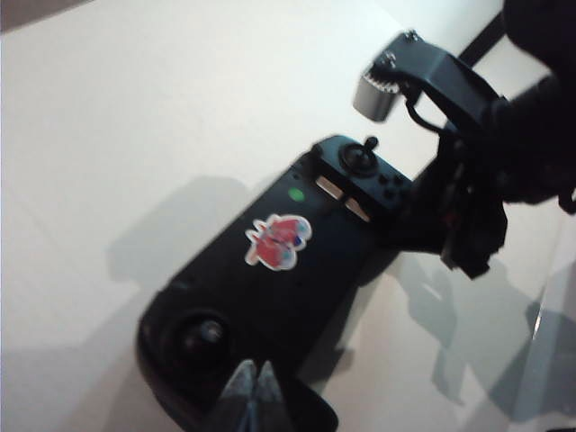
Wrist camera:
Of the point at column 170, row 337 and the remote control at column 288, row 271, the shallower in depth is the point at column 170, row 337.
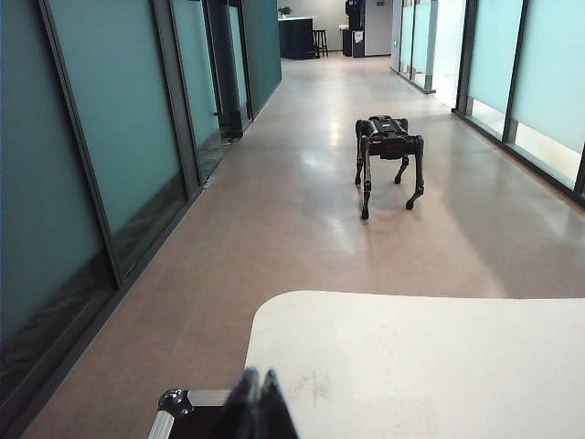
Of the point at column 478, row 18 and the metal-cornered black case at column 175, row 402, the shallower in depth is the metal-cornered black case at column 175, row 402.
